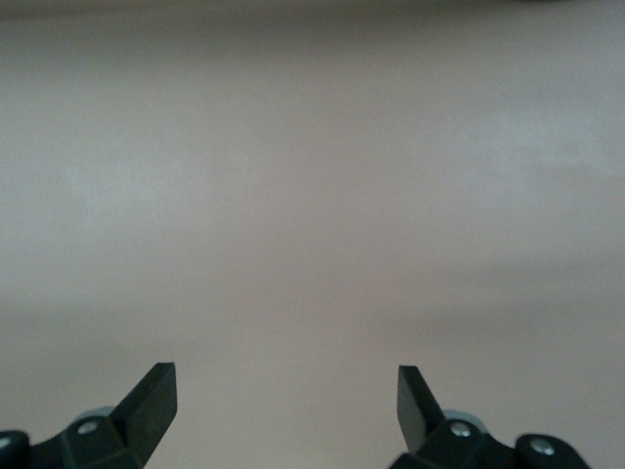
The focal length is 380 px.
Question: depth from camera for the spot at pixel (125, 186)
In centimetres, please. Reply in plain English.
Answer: The z-distance from the camera to the spot at pixel (125, 186) is 53.1 cm.

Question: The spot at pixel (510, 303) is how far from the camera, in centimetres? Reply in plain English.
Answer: The distance between the lens and the spot at pixel (510, 303) is 53.5 cm.

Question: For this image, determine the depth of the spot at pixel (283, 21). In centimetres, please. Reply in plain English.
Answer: The estimated depth of the spot at pixel (283, 21) from the camera is 50.9 cm.

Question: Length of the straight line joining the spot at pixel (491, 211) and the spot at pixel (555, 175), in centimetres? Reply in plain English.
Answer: The distance of the spot at pixel (491, 211) from the spot at pixel (555, 175) is about 10.0 cm.

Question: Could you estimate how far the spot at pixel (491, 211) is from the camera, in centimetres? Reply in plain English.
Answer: The spot at pixel (491, 211) sits 52.6 cm from the camera.

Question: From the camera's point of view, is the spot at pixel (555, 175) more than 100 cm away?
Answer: no

